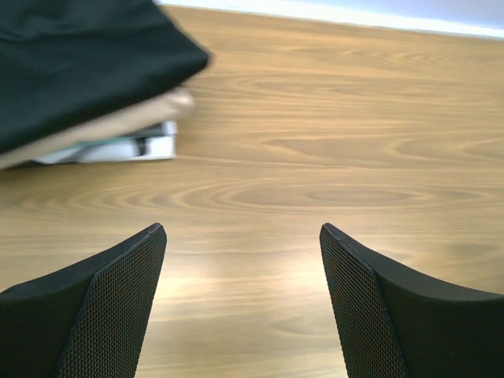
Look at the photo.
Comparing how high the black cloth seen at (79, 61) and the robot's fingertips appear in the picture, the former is higher.
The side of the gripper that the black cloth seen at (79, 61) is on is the left.
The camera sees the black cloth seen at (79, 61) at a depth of 10.8 in.
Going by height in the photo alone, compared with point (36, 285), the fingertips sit higher.
